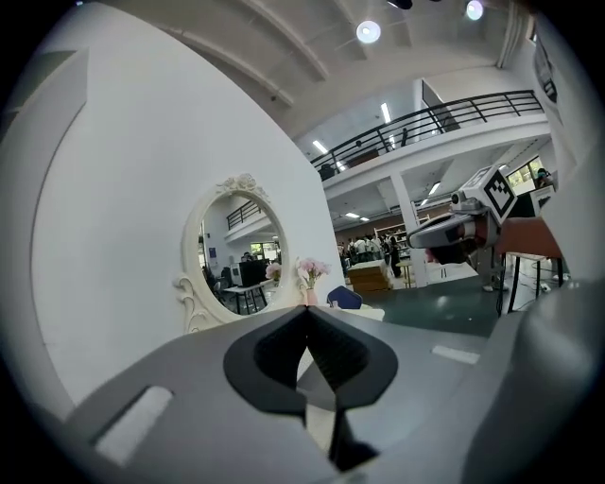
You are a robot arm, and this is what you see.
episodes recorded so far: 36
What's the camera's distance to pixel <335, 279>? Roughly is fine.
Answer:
Roughly 129 cm.
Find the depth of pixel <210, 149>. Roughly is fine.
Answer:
Around 53 cm.
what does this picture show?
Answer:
a wide fisheye view past a dark gripper toward an ornate white oval mirror and pink flowers, in a big indoor space with a railed balcony and people in the background.
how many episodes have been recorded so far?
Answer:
36 episodes
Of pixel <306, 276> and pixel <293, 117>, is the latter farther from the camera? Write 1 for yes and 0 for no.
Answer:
1
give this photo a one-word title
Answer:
workshop
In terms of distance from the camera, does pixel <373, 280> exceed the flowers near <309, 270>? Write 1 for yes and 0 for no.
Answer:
1
